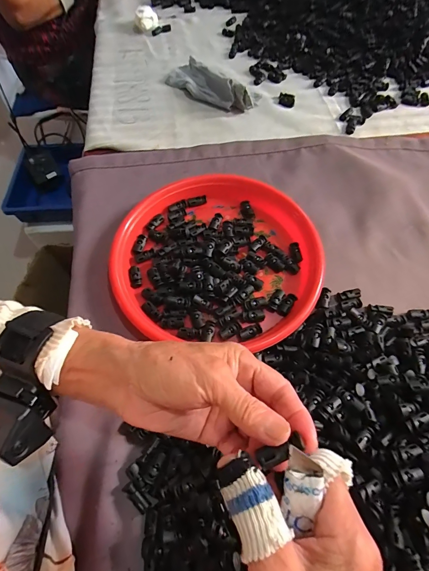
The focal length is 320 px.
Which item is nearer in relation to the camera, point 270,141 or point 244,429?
point 244,429

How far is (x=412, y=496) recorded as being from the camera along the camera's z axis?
0.827ft

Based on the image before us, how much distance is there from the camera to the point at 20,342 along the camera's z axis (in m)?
0.213

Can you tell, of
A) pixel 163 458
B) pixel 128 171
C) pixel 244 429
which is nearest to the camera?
pixel 244 429

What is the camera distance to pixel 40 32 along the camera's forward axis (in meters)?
0.782

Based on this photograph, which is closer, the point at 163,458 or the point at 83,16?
the point at 163,458

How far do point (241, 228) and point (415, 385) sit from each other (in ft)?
0.866

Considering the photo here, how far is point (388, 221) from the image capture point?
0.430 metres

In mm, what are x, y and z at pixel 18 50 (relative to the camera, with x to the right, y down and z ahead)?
(-519, -625, 837)

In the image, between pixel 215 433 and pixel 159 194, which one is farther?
pixel 159 194

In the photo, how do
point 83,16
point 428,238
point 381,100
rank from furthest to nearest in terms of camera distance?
point 83,16 → point 381,100 → point 428,238

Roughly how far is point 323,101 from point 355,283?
37.2 centimetres

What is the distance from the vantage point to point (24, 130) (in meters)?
0.998

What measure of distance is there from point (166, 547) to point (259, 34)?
845mm

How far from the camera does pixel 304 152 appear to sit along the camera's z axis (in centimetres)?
49.7

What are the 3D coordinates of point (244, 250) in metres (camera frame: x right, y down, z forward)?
(0.040, -0.047, 0.419)

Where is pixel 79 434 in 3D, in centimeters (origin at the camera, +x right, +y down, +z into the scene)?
(-13.8, 15.3, 32.3)

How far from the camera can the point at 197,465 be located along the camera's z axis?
0.936 ft

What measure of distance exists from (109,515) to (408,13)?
91.7 cm

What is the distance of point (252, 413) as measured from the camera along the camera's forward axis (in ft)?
0.599

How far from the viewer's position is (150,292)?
15.29 inches

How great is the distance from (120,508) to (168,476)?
0.180 ft

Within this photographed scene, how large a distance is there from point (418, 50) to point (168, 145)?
512 mm
